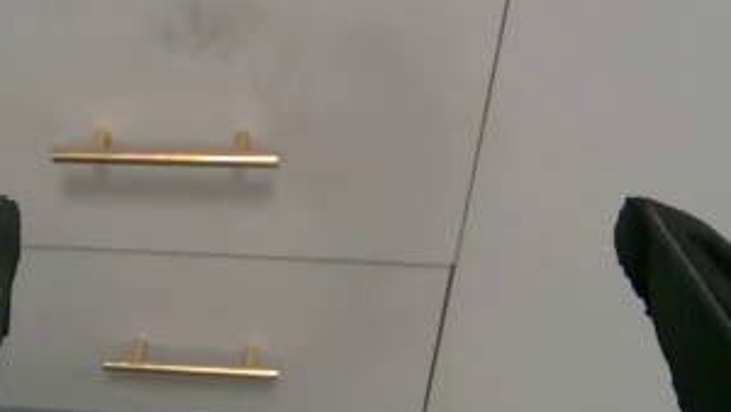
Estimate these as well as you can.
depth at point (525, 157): 56.6 cm
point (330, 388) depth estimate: 75.5 cm
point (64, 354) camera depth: 71.3 cm
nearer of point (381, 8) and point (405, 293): Point (381, 8)
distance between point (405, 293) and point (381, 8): 25.9 cm
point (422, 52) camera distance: 50.7 cm
